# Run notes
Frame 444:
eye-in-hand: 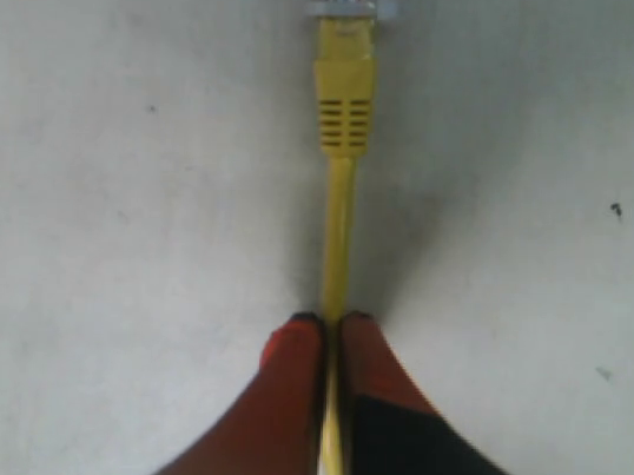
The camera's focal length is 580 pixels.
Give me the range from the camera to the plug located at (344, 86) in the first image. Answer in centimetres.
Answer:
11.0 cm
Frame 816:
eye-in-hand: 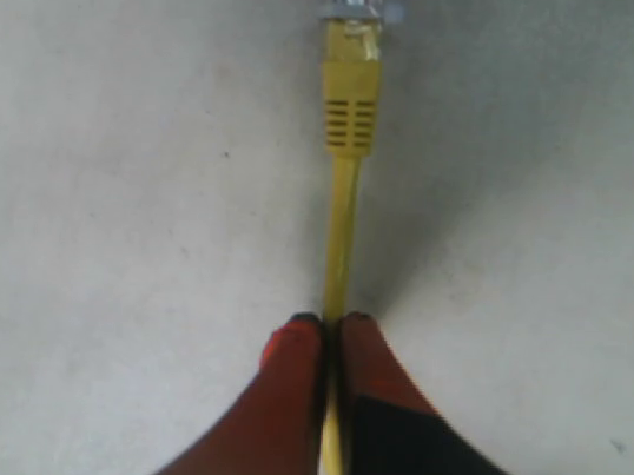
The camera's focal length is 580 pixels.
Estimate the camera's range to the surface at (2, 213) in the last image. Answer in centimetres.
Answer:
13.2 cm
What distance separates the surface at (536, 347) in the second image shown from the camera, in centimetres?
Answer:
14.0 cm
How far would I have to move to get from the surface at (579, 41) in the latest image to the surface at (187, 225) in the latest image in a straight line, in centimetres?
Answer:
9.6 cm
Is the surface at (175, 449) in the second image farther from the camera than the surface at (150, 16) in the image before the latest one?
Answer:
Yes
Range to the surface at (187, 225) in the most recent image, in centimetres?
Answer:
13.3 cm
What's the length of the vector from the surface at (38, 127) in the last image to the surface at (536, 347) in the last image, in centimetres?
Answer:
12.4 cm
